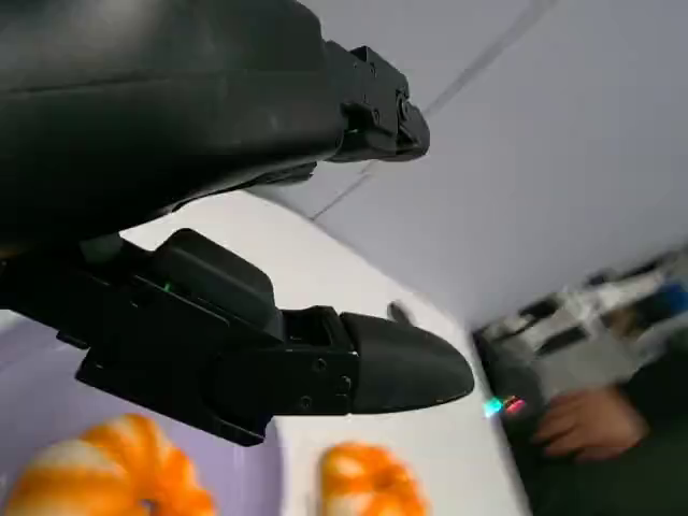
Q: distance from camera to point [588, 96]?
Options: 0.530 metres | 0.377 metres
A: 0.377 metres
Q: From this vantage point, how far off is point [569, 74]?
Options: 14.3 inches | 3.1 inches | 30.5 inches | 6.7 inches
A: 14.3 inches
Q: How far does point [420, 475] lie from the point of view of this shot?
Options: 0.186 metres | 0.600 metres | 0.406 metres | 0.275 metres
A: 0.406 metres
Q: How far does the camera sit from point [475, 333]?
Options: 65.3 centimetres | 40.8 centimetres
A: 65.3 centimetres
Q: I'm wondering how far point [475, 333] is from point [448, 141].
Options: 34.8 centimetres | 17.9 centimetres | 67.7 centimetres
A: 34.8 centimetres
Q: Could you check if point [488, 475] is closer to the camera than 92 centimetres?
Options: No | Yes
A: Yes
